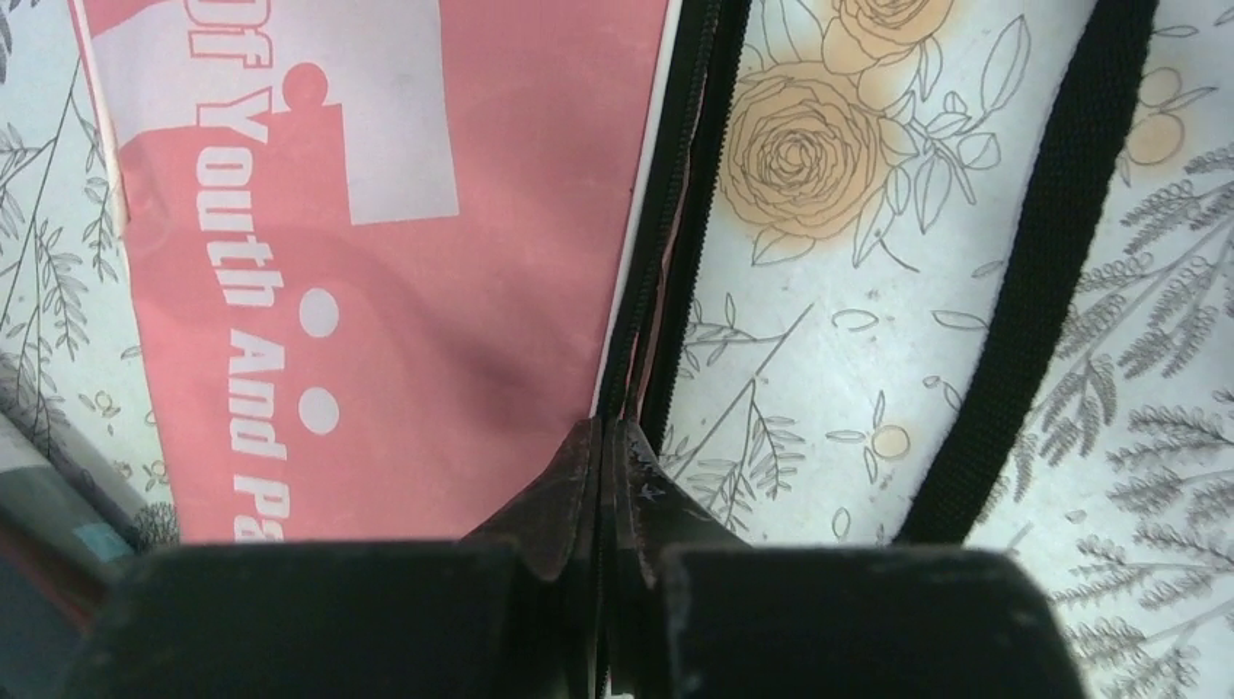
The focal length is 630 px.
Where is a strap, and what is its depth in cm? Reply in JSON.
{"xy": [1095, 105], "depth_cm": 13.9}
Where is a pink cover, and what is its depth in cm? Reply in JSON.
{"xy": [379, 146], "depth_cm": 15.9}
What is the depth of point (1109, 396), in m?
0.150
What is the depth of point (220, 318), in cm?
17.4
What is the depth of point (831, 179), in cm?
15.2
